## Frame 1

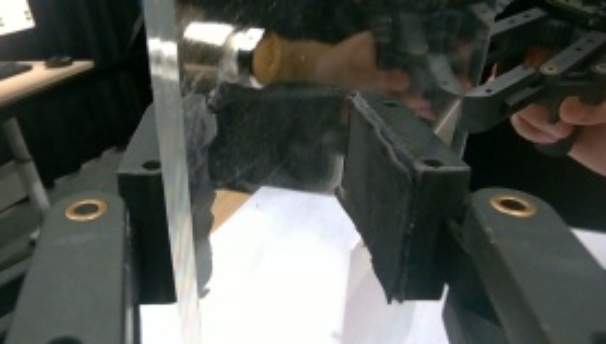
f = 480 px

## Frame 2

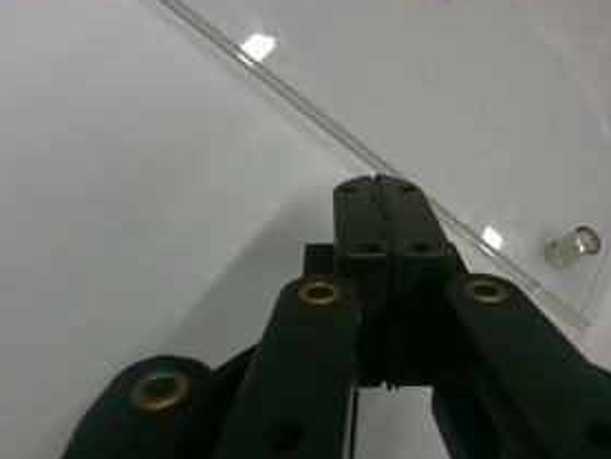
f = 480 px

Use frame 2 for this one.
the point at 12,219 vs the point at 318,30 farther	the point at 318,30
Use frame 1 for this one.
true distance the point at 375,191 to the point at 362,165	1 centimeter
